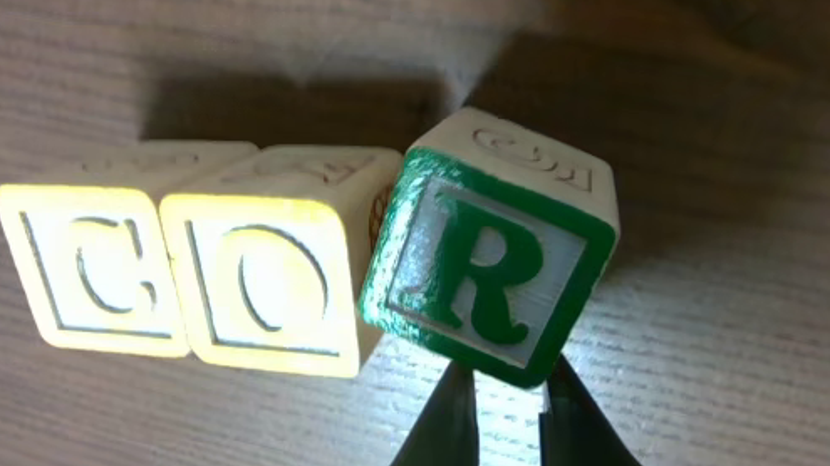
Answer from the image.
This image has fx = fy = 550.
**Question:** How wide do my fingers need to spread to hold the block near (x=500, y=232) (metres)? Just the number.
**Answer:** 0.029

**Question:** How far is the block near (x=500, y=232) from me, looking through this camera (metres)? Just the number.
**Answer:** 0.072

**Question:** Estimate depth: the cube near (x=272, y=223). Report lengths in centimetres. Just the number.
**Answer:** 7.9

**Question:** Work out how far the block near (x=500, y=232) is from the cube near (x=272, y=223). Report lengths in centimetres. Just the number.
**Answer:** 3.4

